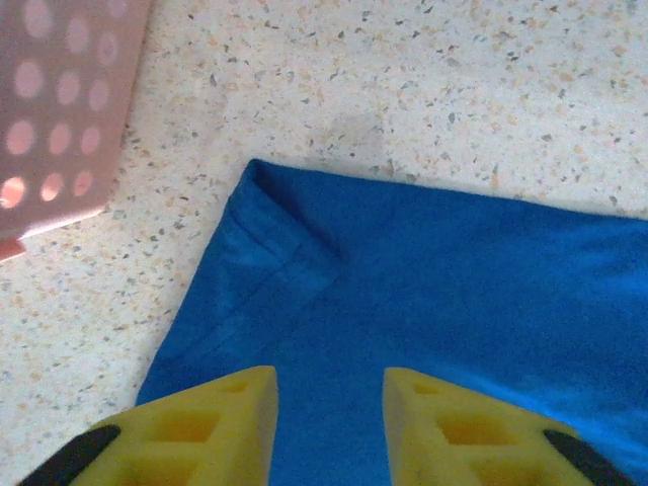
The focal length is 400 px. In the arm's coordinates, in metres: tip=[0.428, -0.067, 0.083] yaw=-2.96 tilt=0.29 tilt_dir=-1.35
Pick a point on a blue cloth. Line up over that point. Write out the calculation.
Blue cloth: pixel (334, 278)
Spot straight below the gripper: (332, 296)
Gap right in the image ≈ 0.000 m
Gap up in the image ≈ 0.008 m
Image right, in the arm's axes = (cos(yaw), sin(yaw)) = (cos(-2.96), sin(-2.96)) = (-0.984, -0.181)
Image up, in the arm's axes = (-sin(yaw), cos(yaw)) = (0.181, -0.984)
Move = gap right * image right + gap up * image up = 0.000 * (-0.984, -0.181) + 0.008 * (0.181, -0.984) = (0.001, -0.008) m
Goal = tip + move = (0.428, -0.067) + (0.001, -0.008) = (0.429, -0.075) m
Length of the move = sqrt(0.001^2 + (-0.008)^2) = 0.008 m
Already lined up (within 0.02 m)? 0.008 < 0.02, so yes
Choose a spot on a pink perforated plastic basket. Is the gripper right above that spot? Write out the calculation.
Pink perforated plastic basket: pixel (68, 51)
Spot straight below the gripper: (332, 296)
Gap right in the image ≈ -0.071 m
Gap up in the image ≈ 0.082 m
Image right, in the arm's axes = (cos(yaw), sin(yaw)) = (cos(-2.96), sin(-2.96)) = (-0.984, -0.181)
Image up, in the arm's axes = (-sin(yaw), cos(yaw)) = (0.181, -0.984)
Move = gap right * image right + gap up * image up = -0.071 * (-0.984, -0.181) + 0.082 * (0.181, -0.984) = (0.085, -0.068) m
Goal = tip + move = (0.428, -0.067) + (0.085, -0.068) = (0.513, -0.135) m
Length of the move = sqrt(0.085^2 + (-0.068)^2) = 0.109 m
Lined up (within 0.02 m)? 0.109 >= 0.02, so no
